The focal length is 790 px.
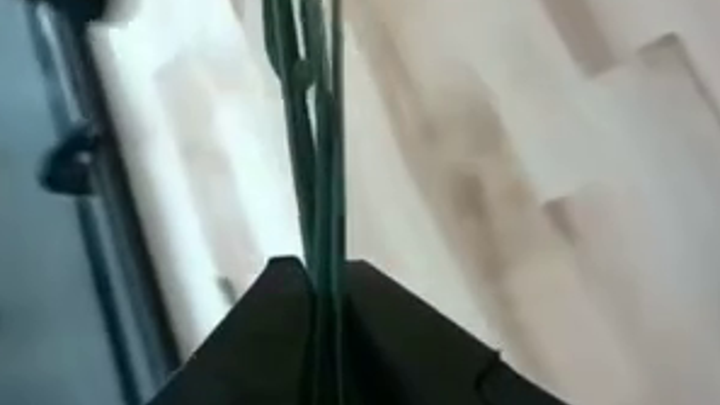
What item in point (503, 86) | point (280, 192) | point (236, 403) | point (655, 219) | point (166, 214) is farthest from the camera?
point (166, 214)

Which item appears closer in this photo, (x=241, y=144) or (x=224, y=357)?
(x=224, y=357)

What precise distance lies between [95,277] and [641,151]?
174.4cm

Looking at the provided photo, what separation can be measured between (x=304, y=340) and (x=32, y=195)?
7.145ft

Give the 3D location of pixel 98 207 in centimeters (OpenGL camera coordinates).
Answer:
(-19.8, -0.4, -57.3)

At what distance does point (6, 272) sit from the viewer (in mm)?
2139

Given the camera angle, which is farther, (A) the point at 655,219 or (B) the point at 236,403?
(A) the point at 655,219

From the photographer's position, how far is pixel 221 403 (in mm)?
66

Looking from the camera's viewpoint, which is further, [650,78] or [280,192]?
[280,192]

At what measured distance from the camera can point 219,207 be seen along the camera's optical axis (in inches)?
20.37

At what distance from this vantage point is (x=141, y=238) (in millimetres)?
556

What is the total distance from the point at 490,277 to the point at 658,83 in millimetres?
121

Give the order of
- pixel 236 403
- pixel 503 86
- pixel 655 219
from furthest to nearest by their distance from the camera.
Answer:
pixel 503 86
pixel 655 219
pixel 236 403

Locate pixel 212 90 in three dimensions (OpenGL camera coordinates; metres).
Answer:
(-0.101, 0.075, -0.520)

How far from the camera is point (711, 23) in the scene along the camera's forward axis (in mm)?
354

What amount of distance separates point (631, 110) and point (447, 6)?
0.111m

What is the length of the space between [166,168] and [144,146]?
2.8cm

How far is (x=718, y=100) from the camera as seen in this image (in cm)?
35.4

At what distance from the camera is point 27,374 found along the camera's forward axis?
2.069m

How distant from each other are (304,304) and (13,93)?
7.484 feet

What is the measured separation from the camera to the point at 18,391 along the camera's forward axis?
209.8cm

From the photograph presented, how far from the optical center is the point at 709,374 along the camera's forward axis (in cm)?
35.7

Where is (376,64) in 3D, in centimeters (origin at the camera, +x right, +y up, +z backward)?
(0.8, 7.9, -44.8)
